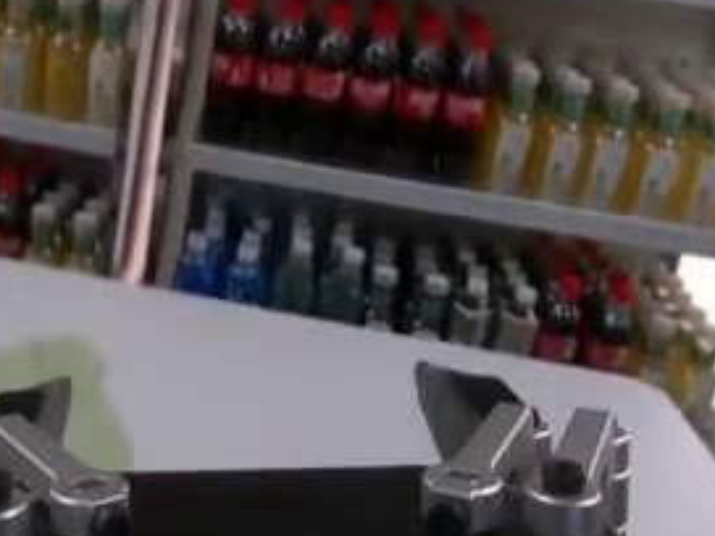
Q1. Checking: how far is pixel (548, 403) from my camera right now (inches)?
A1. ~23.7 in

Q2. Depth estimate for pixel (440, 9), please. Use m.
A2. ~1.555 m

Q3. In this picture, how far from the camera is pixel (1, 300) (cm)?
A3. ~56.0 cm

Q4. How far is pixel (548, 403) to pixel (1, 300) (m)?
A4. ~0.368 m

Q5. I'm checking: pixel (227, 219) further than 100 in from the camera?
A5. No

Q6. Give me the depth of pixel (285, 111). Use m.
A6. ~1.310 m

